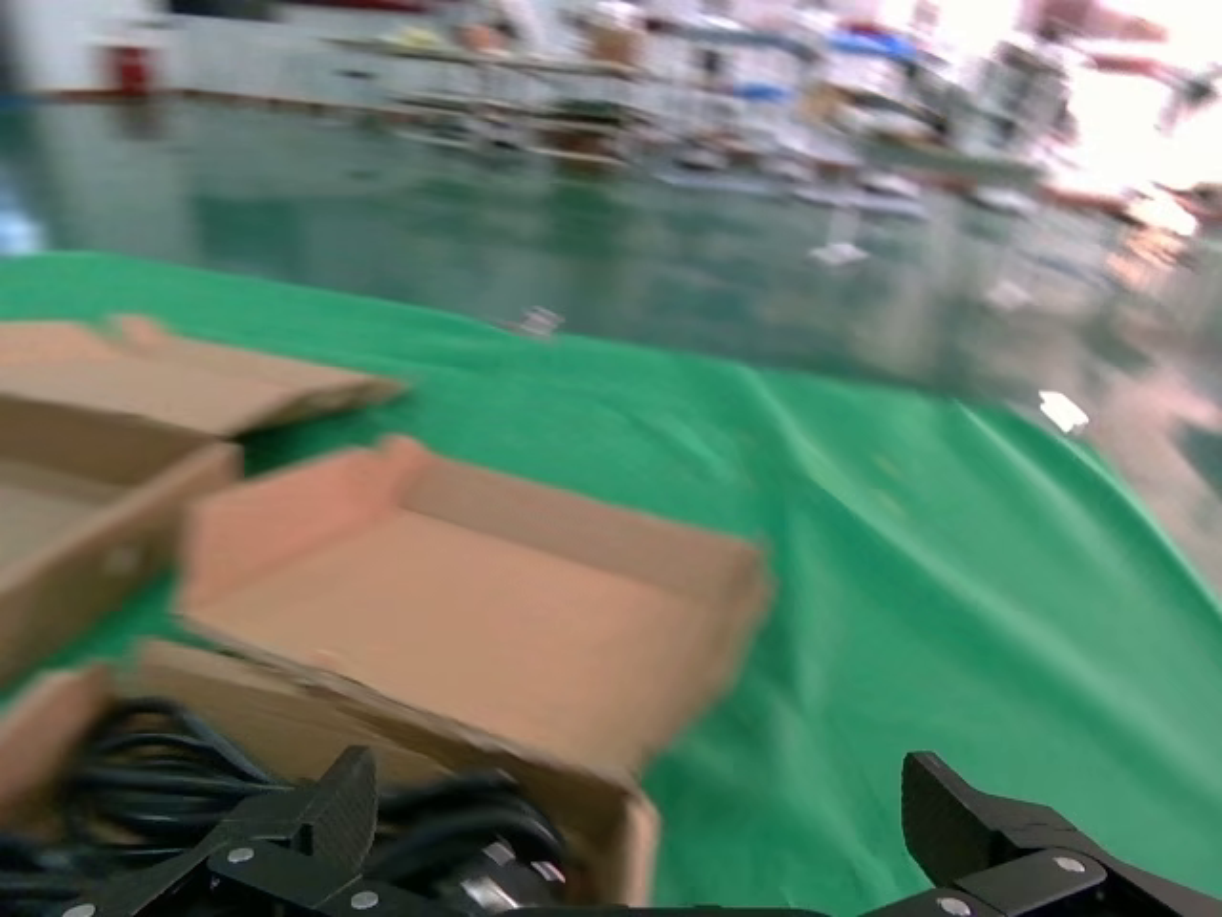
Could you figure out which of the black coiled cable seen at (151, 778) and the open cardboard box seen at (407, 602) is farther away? The open cardboard box.
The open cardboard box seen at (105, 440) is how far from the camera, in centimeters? 47.8 centimeters.
